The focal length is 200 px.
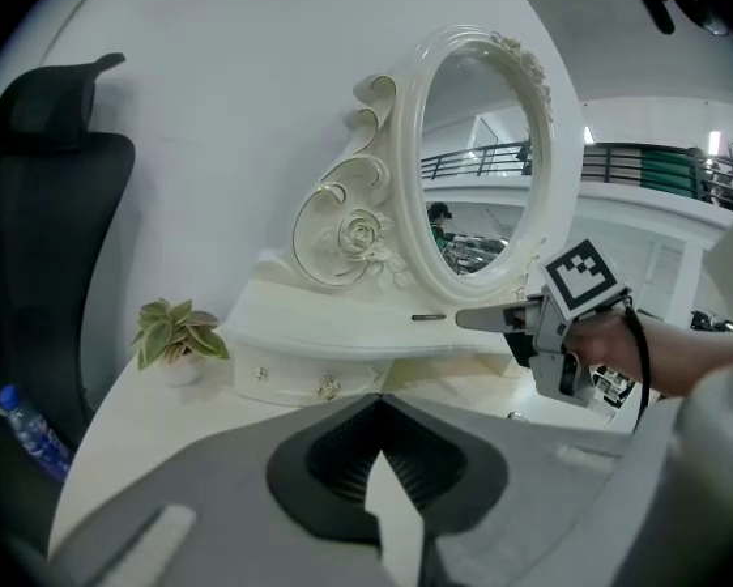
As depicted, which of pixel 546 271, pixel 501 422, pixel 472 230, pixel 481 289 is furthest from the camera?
pixel 472 230

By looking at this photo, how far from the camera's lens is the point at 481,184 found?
3.20m

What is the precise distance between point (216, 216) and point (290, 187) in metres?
0.13

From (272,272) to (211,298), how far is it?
0.16 metres

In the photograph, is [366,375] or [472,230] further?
[472,230]

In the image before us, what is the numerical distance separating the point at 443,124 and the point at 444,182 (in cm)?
192.2

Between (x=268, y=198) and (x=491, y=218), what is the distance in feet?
14.29

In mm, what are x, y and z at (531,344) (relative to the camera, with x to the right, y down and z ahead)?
(184, 57, 177)

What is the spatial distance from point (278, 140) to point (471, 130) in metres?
5.59

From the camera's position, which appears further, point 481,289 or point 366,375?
point 481,289

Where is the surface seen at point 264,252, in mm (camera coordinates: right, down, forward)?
(-135, -54, 244)

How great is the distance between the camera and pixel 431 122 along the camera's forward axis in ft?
14.29

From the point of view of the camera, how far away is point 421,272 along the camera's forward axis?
333mm

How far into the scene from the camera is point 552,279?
14.4 cm

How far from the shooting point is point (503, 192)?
2.85 meters

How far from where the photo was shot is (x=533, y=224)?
0.45 meters

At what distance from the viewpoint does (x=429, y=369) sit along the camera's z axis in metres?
0.36

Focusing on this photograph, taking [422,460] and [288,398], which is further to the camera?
[288,398]

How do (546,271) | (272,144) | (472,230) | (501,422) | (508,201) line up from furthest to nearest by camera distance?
(472,230)
(508,201)
(272,144)
(546,271)
(501,422)

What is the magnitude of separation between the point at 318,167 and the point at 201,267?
252 millimetres

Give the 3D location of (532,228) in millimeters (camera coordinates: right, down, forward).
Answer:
(475, -192, 448)

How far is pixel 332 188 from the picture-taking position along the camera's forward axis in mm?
236

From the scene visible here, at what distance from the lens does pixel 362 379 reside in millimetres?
210
